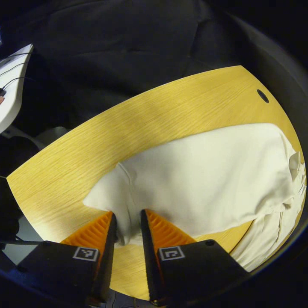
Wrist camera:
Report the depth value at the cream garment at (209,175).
I'd say 16 centimeters.
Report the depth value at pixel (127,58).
I'd say 46 centimeters.
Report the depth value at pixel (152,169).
I'd say 15 centimeters.
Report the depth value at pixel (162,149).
I'd say 15 centimeters.
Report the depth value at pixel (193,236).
I'd say 14 centimeters.
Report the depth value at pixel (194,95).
I'd say 20 centimeters.
